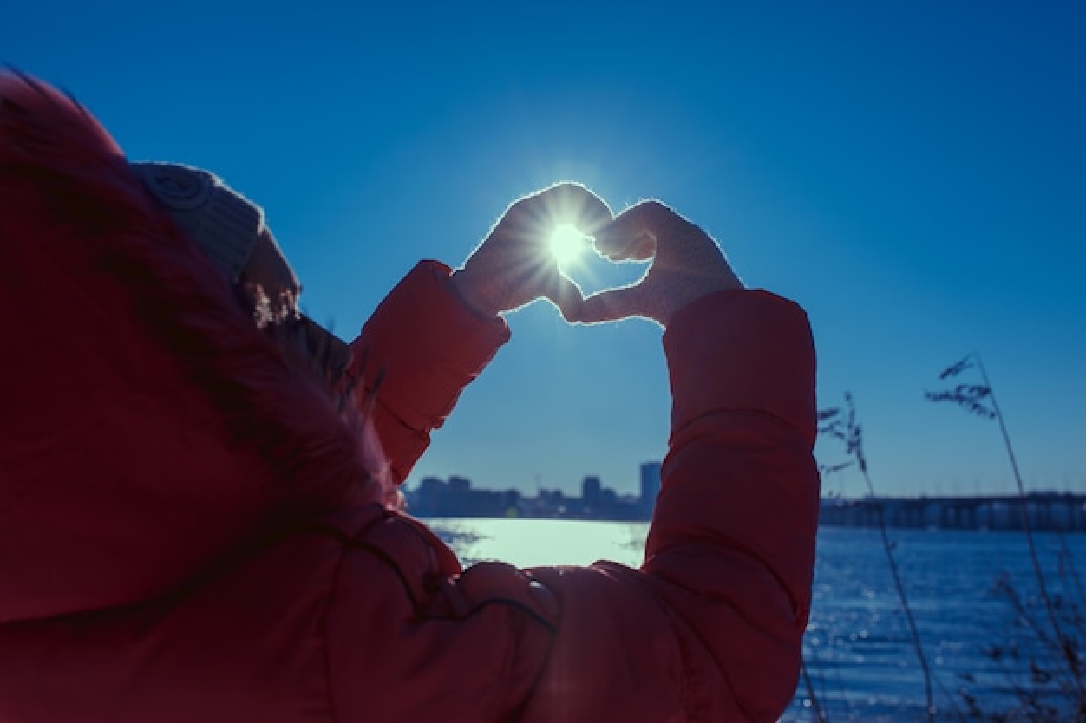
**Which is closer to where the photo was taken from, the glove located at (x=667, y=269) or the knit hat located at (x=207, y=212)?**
knit hat

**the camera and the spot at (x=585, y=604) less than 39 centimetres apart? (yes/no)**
No.

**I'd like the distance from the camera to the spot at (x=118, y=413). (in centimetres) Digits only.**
60.6

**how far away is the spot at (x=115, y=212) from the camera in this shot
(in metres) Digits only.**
0.604

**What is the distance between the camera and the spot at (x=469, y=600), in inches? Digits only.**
27.0

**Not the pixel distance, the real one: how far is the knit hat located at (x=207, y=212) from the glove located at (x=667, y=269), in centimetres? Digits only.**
36.7

